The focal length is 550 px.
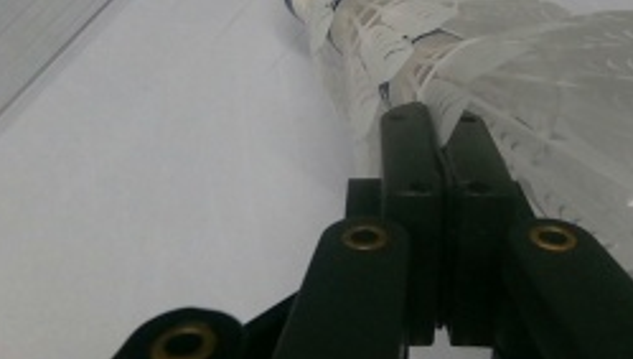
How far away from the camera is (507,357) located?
75 mm

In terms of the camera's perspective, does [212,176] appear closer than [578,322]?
No

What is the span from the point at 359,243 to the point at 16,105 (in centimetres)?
21.1

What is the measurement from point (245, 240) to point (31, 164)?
100 millimetres

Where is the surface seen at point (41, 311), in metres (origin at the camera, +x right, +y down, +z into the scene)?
(-0.087, 0.042, 0.193)

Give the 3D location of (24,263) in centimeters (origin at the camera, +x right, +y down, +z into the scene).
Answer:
(-9.8, 2.8, 20.4)

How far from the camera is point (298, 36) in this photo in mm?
199

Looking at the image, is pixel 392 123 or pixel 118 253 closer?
pixel 392 123

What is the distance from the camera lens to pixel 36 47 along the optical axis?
0.25 metres

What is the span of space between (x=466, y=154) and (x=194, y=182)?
0.12m

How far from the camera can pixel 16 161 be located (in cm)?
22.5

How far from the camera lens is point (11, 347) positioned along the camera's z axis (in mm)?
192

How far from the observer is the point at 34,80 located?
0.785ft

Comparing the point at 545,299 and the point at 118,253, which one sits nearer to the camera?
the point at 545,299

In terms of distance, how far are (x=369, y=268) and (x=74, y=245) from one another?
0.516 ft

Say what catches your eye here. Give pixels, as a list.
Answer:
- shuttlecock (507, 62)

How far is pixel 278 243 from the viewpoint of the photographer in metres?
0.17

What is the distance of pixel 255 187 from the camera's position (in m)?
0.18
